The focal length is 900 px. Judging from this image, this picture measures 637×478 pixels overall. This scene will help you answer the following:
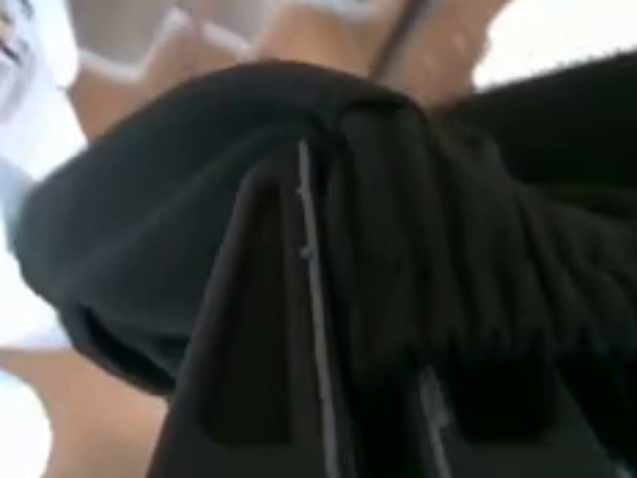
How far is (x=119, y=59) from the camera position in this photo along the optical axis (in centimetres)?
122.4

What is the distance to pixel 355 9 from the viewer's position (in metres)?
1.41

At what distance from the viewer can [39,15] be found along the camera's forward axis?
679 mm

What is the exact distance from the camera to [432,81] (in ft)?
4.66

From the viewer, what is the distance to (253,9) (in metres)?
1.25
